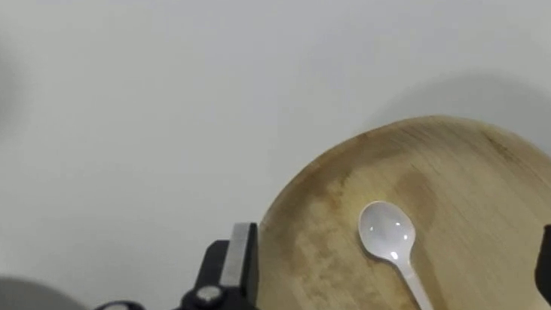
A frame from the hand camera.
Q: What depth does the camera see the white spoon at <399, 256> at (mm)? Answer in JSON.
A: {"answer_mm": 395}
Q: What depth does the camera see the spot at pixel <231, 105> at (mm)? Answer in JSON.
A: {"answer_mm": 393}
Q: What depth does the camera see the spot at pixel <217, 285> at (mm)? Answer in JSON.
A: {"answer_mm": 118}
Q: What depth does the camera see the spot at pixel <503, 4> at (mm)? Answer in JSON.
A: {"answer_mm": 360}
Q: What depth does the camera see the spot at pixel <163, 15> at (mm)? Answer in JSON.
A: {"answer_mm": 382}
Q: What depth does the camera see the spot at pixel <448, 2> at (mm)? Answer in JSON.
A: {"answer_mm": 363}
